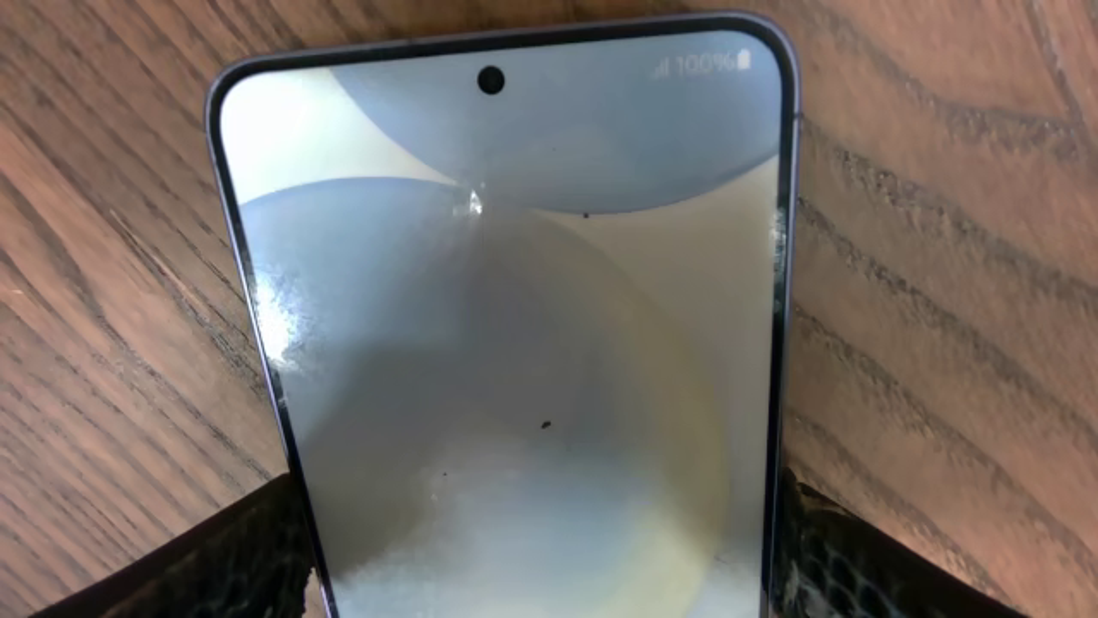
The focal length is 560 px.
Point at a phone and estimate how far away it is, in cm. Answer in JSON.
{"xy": [508, 191], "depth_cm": 7.1}
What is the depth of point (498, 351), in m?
0.077
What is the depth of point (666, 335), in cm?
7.5
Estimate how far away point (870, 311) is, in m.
0.088
